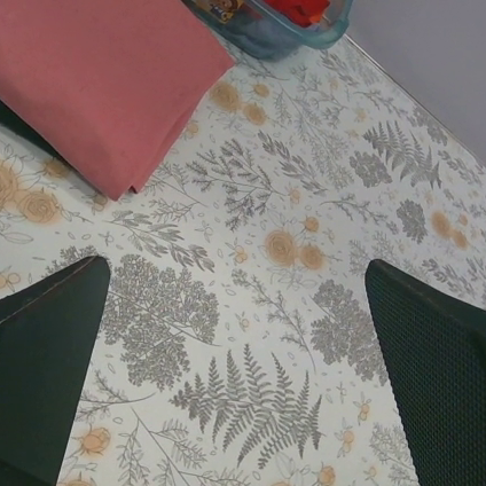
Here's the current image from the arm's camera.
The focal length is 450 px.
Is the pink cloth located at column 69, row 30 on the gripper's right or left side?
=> left
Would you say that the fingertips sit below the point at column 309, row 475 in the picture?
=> no
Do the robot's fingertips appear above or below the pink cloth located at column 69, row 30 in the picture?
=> below
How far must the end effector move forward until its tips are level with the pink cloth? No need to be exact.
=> 11 inches
